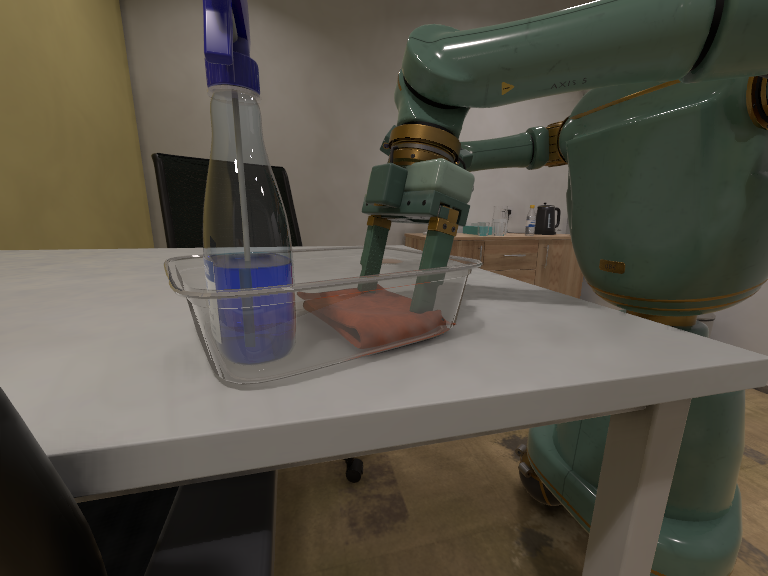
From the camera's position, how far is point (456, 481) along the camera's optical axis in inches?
42.94

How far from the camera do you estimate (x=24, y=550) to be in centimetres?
12.4

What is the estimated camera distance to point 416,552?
859 millimetres

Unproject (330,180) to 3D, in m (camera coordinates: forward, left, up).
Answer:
(2.325, 0.381, 0.765)

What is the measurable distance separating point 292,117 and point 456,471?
2235mm

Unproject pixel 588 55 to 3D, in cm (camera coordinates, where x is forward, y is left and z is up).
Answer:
(25.4, -15.9, 18.0)

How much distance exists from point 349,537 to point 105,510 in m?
0.670

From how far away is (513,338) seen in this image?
0.288m

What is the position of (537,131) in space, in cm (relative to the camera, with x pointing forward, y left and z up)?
(83.3, -39.1, 39.9)

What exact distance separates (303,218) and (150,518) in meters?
2.097

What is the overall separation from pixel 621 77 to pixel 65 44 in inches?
83.46

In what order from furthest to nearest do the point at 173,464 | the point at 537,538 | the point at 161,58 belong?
the point at 161,58 > the point at 537,538 > the point at 173,464

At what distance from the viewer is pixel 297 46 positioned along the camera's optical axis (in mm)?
2103

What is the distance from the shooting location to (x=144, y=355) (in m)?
0.247

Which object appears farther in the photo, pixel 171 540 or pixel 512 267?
pixel 512 267

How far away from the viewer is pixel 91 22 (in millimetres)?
1590

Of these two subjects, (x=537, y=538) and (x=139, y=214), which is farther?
(x=139, y=214)

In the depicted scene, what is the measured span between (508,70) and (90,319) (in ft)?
1.493

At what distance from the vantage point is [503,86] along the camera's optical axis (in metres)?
0.281

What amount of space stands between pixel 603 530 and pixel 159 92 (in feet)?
8.864

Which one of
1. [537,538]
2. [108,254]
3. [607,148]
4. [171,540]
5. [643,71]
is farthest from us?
[537,538]

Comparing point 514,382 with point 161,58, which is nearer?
point 514,382

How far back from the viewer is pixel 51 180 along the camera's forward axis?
129.1 centimetres
